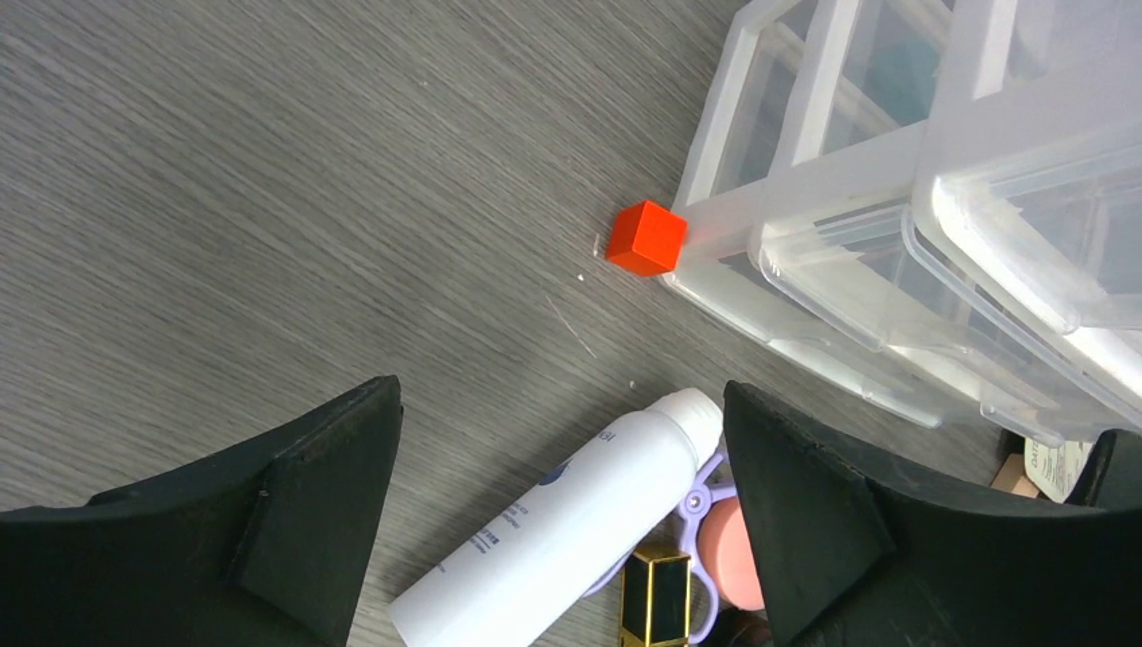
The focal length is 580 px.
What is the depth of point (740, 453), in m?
0.135
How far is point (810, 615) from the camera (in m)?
0.097
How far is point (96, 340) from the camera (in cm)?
18.4
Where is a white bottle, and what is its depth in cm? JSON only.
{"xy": [513, 578], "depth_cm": 20.2}
